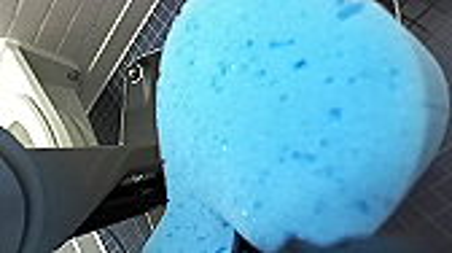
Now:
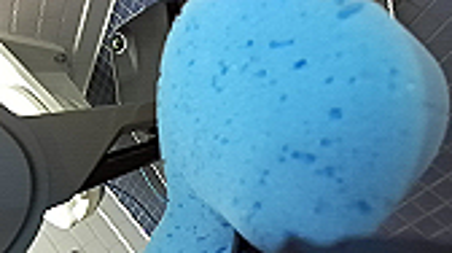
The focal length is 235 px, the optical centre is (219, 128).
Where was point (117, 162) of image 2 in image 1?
[115, 207]
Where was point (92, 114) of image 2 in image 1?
[102, 153]
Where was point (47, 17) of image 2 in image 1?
[72, 35]
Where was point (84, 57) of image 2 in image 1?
[97, 79]
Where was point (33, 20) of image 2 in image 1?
[58, 35]
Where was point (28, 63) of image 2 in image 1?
[40, 74]
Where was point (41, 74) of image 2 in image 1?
[51, 86]
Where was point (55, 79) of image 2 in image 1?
[62, 93]
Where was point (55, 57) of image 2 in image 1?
[68, 74]
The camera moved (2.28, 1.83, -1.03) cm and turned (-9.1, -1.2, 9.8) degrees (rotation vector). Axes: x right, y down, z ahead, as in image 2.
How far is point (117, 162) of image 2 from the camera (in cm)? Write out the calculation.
Match in image 1: (115, 207)
Lens distortion: small
Corrected for the turn = (115, 207) rotated by (9.1, 1.2, -9.8) degrees = (136, 182)
Disparity in y = 182 - 162 = 20 px
Pixels from centre = 182 - 128 = 54 px
Depth = (focal length * move down - pixels from centre * move ahead) / disparity = (235 * 1.83 - 54 * (-1.03)) / 20 = (430.05 - (-55.62)) / 20 = 485.67 / 20 = 24.3 cm
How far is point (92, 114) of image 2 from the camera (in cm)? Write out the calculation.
Match in image 1: (102, 153)
Lens distortion: small
Corrected for the turn = (102, 153) rotated by (9.1, 1.2, -9.8) degrees = (112, 134)
Disparity in x = 112 - 92 = 20 px
Pixels from centre = 112 - 219 = -107 px
Depth = (focal length * move right - pixels from centre * move ahead) / disparity = (235 * 2.28 - (-107) * (-1.03)) / 20 = (535.8 - 110.21) / 20 = 425.59 / 20 = 21.3 cm
